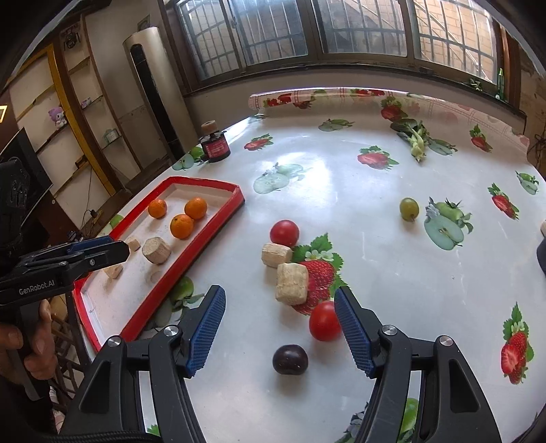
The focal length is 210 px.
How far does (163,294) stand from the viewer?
21.0 cm

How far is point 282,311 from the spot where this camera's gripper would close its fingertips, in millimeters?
70

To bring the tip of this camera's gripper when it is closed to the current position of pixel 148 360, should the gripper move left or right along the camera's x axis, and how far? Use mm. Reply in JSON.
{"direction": "left", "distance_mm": 51}

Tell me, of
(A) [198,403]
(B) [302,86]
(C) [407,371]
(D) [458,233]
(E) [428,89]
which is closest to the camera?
(C) [407,371]

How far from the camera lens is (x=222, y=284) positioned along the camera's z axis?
0.729 feet

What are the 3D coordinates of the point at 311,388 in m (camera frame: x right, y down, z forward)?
(0.027, 0.125, 0.136)

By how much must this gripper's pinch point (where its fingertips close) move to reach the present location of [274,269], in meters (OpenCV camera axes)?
(-0.006, 0.000, 0.093)

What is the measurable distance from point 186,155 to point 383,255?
1.570 feet

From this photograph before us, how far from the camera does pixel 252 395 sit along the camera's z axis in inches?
5.48

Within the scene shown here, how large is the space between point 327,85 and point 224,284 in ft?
4.503

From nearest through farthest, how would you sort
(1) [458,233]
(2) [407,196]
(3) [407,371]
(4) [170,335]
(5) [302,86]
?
(3) [407,371], (4) [170,335], (1) [458,233], (2) [407,196], (5) [302,86]

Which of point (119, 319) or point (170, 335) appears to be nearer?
point (170, 335)

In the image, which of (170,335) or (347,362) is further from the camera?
(347,362)

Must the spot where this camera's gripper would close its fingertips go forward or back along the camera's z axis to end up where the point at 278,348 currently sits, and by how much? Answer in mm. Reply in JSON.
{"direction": "forward", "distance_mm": 24}

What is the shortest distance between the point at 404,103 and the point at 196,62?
6.956 feet

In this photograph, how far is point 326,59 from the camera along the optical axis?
100.2 cm

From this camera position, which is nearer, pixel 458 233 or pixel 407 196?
pixel 458 233

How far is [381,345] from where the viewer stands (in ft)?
0.228

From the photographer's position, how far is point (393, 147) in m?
0.346

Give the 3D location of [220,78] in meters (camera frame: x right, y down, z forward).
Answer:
(-0.533, -1.444, 1.490)

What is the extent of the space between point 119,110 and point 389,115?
2270 millimetres

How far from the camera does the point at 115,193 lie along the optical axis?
1623 mm

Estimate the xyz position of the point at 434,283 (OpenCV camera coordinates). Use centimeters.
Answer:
(16.0, 4.9, 16.7)

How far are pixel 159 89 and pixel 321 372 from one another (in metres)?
2.114

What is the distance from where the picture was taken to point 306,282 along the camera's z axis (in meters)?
0.187

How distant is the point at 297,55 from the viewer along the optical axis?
1123 millimetres

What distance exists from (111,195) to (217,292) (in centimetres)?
226.8
